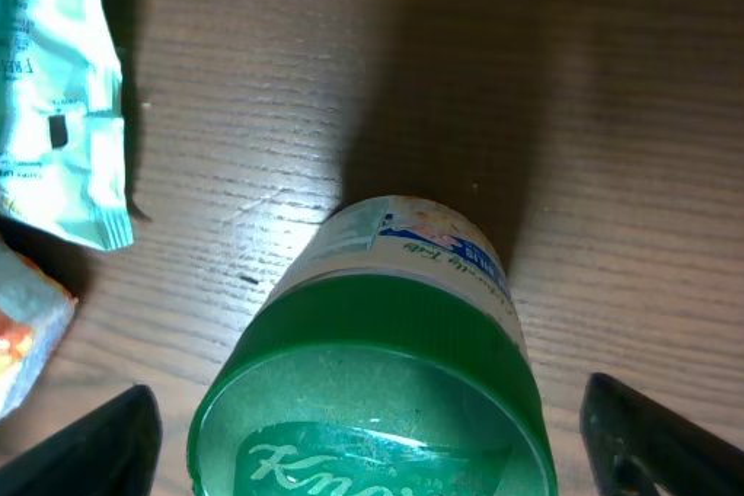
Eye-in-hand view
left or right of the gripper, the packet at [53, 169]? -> left
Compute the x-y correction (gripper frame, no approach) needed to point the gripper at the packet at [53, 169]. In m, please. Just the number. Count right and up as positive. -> -0.093, 0.034
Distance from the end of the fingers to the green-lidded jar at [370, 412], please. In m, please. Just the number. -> 0.021
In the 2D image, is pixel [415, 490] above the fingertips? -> no
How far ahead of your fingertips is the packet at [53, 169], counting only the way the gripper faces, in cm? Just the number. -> 6.6
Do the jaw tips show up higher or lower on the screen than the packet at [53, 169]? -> lower
